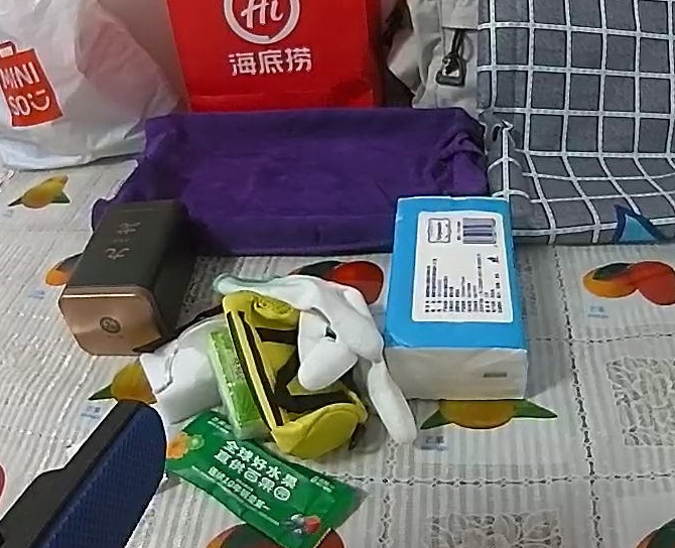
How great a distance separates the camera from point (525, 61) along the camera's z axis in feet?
1.847

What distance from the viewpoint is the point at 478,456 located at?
371 mm

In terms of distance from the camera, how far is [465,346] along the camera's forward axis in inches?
14.67

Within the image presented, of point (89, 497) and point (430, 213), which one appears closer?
point (89, 497)

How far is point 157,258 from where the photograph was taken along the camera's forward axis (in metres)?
0.469

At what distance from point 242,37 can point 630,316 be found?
1.623 feet

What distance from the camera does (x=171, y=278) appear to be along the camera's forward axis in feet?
1.594

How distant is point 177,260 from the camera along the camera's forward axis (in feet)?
1.646

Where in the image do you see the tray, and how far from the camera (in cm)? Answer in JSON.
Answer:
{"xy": [306, 188], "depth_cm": 61.7}

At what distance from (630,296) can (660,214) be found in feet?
0.304

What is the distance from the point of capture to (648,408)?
376mm

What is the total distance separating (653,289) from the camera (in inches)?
18.04

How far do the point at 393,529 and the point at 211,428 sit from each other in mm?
139

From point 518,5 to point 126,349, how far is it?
47.6cm

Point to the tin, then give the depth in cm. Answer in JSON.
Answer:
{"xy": [124, 284], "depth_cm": 44.3}

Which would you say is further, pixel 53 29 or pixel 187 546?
pixel 53 29

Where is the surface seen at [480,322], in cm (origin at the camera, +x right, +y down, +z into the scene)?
(8.9, 3.1, 38.3)

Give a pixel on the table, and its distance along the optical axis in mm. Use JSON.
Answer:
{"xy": [669, 450], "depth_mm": 348}

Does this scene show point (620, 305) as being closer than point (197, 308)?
Yes

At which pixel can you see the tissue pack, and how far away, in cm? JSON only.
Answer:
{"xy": [456, 295], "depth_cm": 40.2}

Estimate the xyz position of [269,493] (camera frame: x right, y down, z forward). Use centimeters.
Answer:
(-4.5, 13.6, 36.9)
